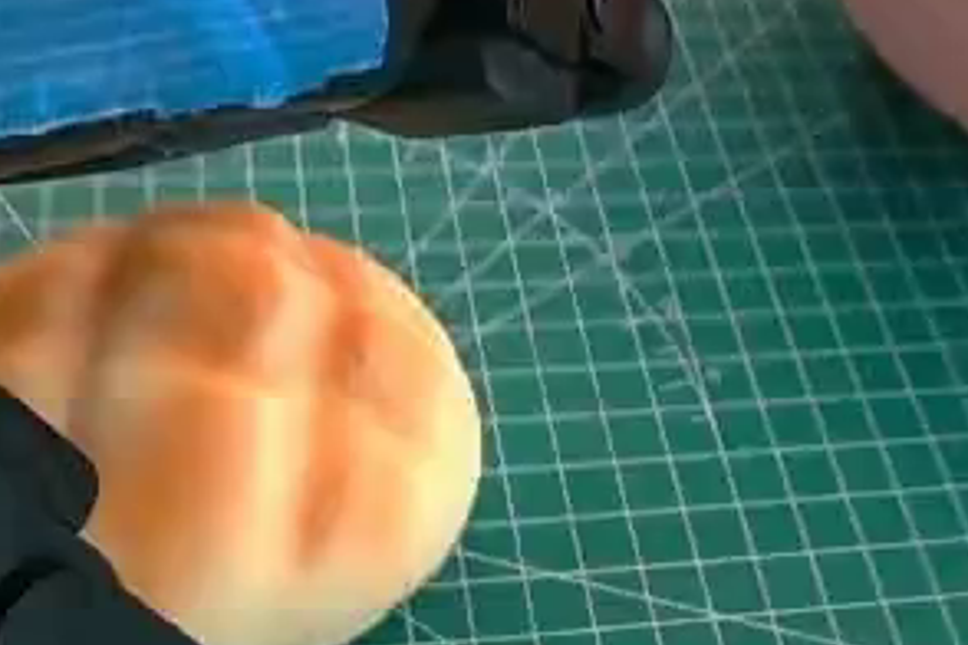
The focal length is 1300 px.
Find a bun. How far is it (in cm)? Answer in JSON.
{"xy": [232, 422], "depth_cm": 15.0}
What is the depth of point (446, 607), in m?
0.201
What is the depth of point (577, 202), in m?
0.252
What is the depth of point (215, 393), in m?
0.151
